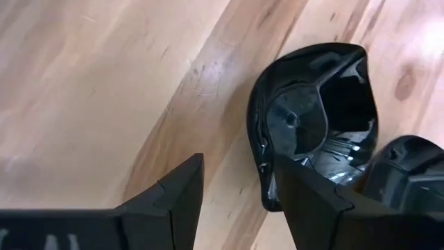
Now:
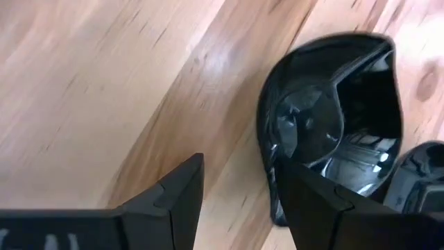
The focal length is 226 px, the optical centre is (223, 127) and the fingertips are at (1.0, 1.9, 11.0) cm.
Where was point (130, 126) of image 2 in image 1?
[140, 128]
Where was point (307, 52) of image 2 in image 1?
[291, 60]
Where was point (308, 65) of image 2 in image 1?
[292, 71]
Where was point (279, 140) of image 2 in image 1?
[269, 138]
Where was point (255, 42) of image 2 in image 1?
[246, 53]
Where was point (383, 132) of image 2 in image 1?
[360, 128]
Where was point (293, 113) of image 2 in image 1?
[282, 114]
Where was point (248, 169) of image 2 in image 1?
[243, 163]
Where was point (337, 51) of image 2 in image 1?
[316, 59]
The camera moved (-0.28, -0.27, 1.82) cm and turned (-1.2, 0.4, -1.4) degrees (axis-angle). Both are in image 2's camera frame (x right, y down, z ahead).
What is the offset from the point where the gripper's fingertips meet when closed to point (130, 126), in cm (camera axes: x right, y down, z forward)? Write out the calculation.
In image 1: (140, 128)
Lens distortion: small
With the camera's turn undone = (140, 128) rotated by (1.2, -0.4, 1.4) degrees = (138, 121)
Shift in x = 138 − 130 = 8 px, too small to triangulate
Depth ≈ 9.8 cm
Right of the camera = (x − centre x) × depth / focal length = (130 − 223) × 9.8 / 226 = -4.0 cm
Down from the camera = (y − centre y) × depth / focal length = (126 − 127) × 9.8 / 226 = 0.0 cm
From the fingertips = (right, down, depth) − fingertips = (-4.0, 0.0, 9.8) − (1.0, 1.9, 11.0) = (-5.0, -1.9, -1.2) cm
Would the fingertips close on that exact spot? no
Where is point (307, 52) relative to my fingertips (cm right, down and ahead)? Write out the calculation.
In image 1: (291, 60)
Lens distortion: small
With the camera's turn undone = (291, 60) rotated by (1.2, -0.4, 1.4) degrees = (291, 57)
Shift in x = 291 − 307 = -16 px
Pixels from centre = 291 − 223 = 68 px
Depth = (focal length × move right − pixels from centre × move ahead) / shift = (226 × (-0.28) − 68 × 1.82) / (-16) = (-63.28 − 123.76) / (-16) = -187.04 / (-16) = 11.7 cm
Right of the camera = (x − centre x) × depth / focal length = (307 − 223) × 11.7 / 226 = 4.3 cm
Down from the camera = (y − centre y) × depth / focal length = (52 − 127) × 11.7 / 226 = -3.9 cm
From the fingertips = (right, down, depth) − fingertips = (4.3, -3.9, 11.7) − (1.0, 1.9, 11.0) = (3.3, -5.8, 0.7) cm
Would the fingertips close on that exact spot? no
